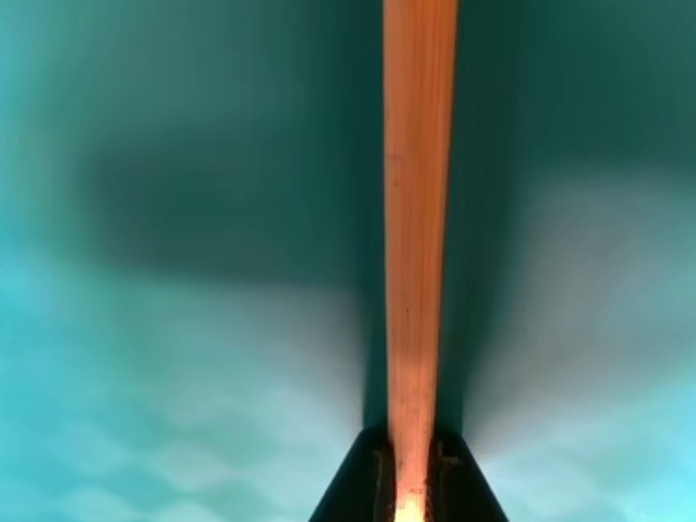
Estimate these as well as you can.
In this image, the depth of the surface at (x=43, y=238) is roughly 3 in.
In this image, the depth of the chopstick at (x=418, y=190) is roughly 3 in.
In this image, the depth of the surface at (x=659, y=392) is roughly 3 in.
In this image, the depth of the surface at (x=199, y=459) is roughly 4 in.
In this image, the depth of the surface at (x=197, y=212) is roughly 3 in.
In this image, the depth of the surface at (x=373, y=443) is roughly 4 in.
